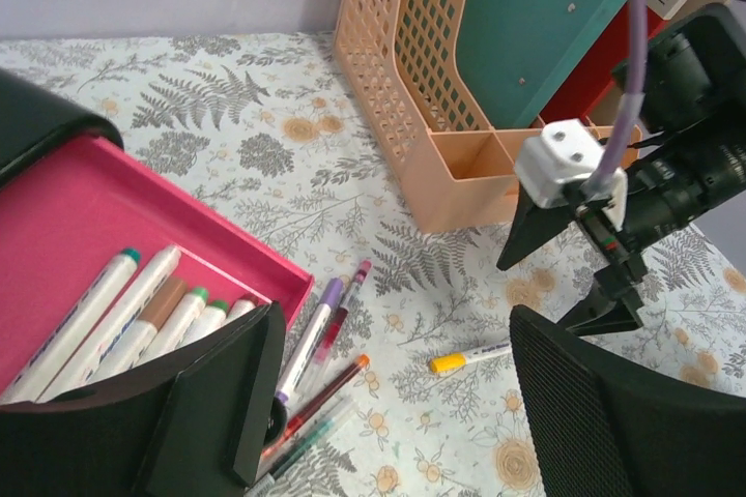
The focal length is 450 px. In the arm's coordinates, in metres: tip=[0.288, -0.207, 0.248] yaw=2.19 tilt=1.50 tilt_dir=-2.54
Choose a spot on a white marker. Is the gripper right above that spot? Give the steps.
White marker: pixel (58, 347)
Spot straight below the gripper: (301, 451)
Gap right in the picture ≈ -0.133 m
Gap up in the picture ≈ 0.012 m
Picture right, in the arm's axes = (cos(yaw), sin(yaw)) = (cos(2.19), sin(2.19)) = (-0.580, 0.814)
Picture up, in the arm's axes = (-sin(yaw), cos(yaw)) = (-0.814, -0.580)
Move = gap right × picture right + gap up × picture up = -0.133 × (-0.580, 0.814) + 0.012 × (-0.814, -0.580) = (0.067, -0.115) m
Goal = tip + move = (0.288, -0.207) + (0.067, -0.115) = (0.355, -0.322) m
Distance to move = √(0.067² + (-0.115)²) = 0.133 m
Lined up (within 0.02 m)? 0.133 ≥ 0.02, so no
